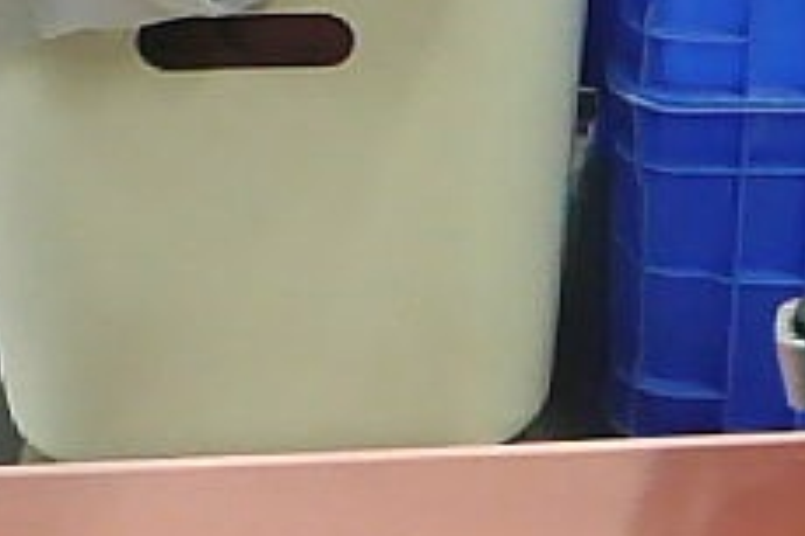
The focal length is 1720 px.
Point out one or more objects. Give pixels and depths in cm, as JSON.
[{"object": "cream plastic basket", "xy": [320, 208], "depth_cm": 65.0}]
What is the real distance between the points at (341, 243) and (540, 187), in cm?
8.0
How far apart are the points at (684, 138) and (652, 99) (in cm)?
2.1
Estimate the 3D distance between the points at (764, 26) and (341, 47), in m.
0.156
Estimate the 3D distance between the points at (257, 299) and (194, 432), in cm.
6.7
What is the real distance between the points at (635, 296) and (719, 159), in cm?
8.3
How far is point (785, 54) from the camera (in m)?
0.642
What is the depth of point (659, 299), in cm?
69.5
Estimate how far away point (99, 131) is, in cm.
62.6
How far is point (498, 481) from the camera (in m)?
0.560
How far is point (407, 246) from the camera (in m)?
0.659
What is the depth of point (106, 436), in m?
0.691
